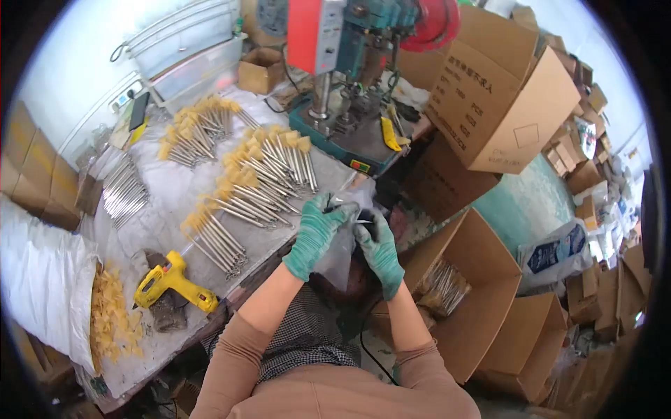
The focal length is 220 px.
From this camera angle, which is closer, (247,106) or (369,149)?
(369,149)

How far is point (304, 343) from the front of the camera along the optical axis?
452mm

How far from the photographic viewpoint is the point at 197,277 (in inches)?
16.26

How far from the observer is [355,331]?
0.837 meters

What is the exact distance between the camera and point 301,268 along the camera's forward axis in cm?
31.4

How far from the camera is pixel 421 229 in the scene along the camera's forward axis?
1048 mm

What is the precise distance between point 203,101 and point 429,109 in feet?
2.706

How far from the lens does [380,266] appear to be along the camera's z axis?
1.149ft

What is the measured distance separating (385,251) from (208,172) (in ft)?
1.623

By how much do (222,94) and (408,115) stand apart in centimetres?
69.2

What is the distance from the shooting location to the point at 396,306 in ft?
1.158

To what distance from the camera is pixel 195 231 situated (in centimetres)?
43.5

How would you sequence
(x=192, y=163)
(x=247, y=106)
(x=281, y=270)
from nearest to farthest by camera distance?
(x=281, y=270), (x=192, y=163), (x=247, y=106)

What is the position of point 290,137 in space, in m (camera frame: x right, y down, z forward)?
(-0.106, -0.224, 0.566)

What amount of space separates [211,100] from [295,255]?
65.9 centimetres

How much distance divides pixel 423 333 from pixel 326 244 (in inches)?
9.99

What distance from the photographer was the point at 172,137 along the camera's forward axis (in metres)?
0.521

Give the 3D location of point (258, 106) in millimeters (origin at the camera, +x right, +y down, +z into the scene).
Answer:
(-233, -373, 627)

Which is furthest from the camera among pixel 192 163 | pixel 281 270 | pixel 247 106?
pixel 247 106

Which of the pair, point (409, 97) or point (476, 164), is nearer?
point (476, 164)

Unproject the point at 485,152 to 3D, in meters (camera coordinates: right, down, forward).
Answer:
(0.474, -0.197, 0.502)

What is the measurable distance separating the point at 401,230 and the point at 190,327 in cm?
73.4

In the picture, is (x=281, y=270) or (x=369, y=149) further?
(x=369, y=149)
